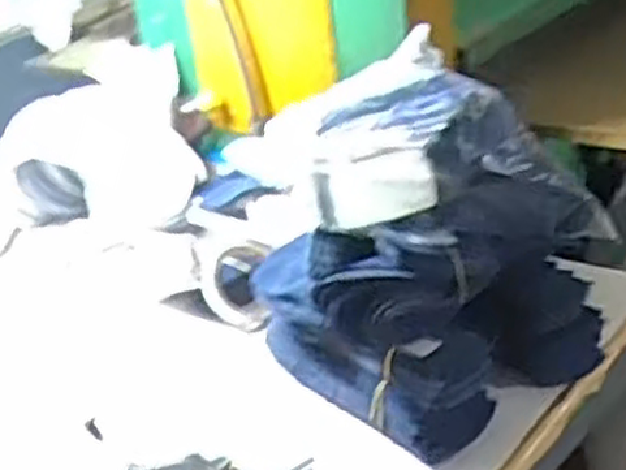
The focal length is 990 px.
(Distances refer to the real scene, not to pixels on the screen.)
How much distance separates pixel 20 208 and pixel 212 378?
1.208 feet

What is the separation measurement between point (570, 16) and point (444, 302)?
2.635 feet

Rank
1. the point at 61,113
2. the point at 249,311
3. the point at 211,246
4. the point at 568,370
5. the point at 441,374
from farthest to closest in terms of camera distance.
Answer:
the point at 61,113
the point at 211,246
the point at 249,311
the point at 568,370
the point at 441,374

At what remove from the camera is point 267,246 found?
117.0cm

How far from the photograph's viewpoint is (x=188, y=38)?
1.427 meters

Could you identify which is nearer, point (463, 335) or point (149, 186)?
point (463, 335)

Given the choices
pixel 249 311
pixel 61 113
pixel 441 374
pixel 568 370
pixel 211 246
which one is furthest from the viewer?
pixel 61 113

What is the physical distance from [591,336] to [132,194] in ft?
2.210

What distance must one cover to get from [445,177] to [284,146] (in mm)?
186

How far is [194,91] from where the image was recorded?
1.477 m

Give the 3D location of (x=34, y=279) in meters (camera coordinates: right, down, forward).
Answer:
(-0.401, 0.064, 1.423)

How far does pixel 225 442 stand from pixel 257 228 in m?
0.403

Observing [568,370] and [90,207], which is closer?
[568,370]

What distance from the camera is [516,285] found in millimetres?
909

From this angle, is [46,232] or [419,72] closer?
[419,72]

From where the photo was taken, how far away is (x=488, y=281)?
35.17 inches

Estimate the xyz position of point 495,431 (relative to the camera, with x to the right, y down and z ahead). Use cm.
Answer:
(16.0, 17.3, 87.6)

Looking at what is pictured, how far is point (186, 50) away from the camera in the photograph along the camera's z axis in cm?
144.3

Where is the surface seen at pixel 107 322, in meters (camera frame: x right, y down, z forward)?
(-0.300, 0.127, 1.444)

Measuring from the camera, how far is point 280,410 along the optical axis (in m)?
1.433

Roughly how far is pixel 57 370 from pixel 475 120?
84.5cm

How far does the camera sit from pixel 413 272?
0.845 meters

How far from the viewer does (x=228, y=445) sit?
4.773 ft
